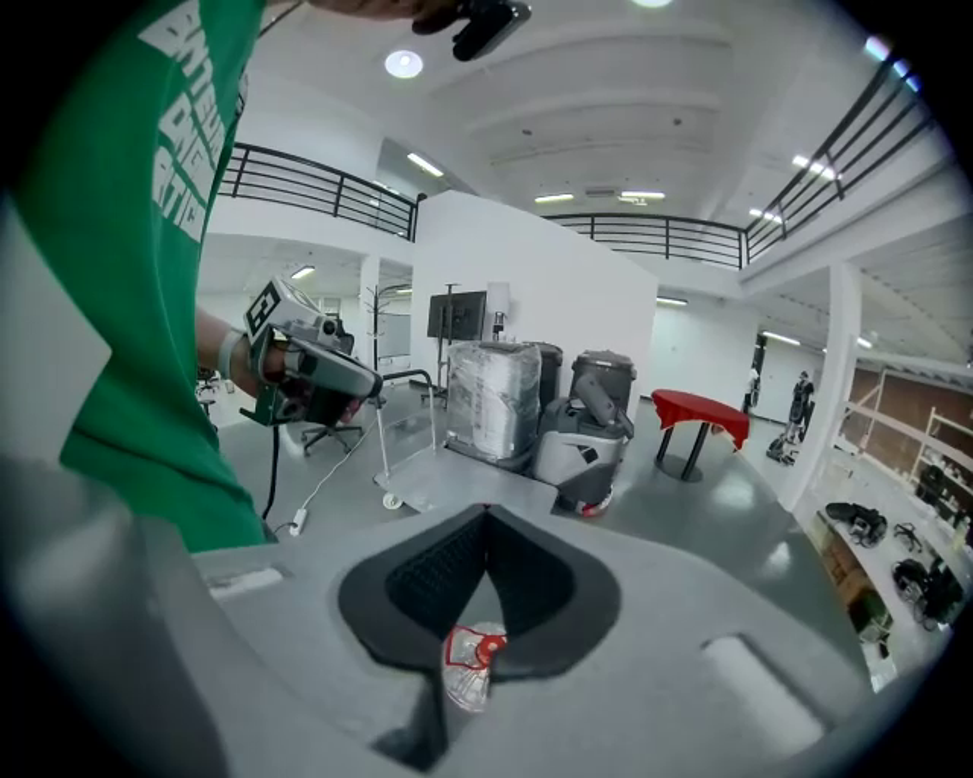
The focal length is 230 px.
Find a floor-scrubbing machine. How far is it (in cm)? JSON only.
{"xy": [586, 433], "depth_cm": 129.8}
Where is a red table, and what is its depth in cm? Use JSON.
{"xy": [700, 415], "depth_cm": 147.4}
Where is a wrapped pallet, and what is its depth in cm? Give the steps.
Pixel: (496, 398)
Edge pixels: (492, 461), (495, 342)
Size in pixels = sqrt((495 - 492)^2 + (461 - 342)^2) = 119 px
Actual size ≈ 88.2 cm
Depth = focal length * actual size / size in pixels = 230 * 88.2 / 119 = 170.5 cm
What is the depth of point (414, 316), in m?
3.96
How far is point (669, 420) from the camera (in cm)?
169.0
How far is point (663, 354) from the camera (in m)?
4.22
